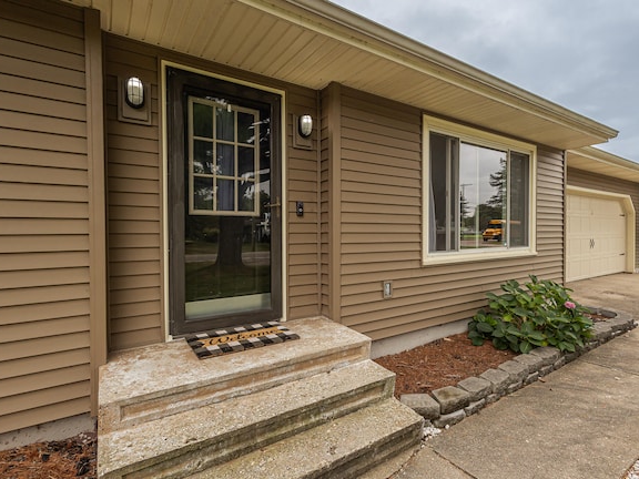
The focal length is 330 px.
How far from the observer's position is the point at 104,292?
1954 millimetres

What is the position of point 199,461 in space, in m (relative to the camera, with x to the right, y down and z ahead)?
(-0.54, 1.00, 1.46)

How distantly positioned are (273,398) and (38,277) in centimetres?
148

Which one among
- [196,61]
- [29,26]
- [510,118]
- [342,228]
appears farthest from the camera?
[510,118]

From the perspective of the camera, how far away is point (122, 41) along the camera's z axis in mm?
2162

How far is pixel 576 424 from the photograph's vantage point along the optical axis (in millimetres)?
2116

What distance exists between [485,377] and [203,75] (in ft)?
10.3

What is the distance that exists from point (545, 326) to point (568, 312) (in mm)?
316

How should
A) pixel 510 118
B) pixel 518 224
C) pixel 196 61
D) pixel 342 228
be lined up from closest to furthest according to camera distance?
pixel 196 61 → pixel 342 228 → pixel 510 118 → pixel 518 224

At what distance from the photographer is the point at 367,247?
120 inches

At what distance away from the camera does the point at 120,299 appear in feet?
7.14

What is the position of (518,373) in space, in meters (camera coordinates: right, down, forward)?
(1.60, 1.08, 2.61)

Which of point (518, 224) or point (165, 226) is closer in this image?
point (165, 226)

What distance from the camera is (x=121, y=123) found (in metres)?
2.16

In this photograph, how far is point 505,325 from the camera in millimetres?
3367

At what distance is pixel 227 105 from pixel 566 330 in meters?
3.81

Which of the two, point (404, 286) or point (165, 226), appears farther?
point (404, 286)

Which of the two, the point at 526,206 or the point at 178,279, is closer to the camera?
the point at 178,279

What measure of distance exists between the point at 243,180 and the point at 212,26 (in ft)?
3.41

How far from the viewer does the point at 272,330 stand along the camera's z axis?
248 centimetres

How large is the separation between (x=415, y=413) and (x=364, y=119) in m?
2.42

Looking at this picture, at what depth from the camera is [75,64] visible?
6.27 feet

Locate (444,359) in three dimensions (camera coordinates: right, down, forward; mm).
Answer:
(1177, 1134, 3062)
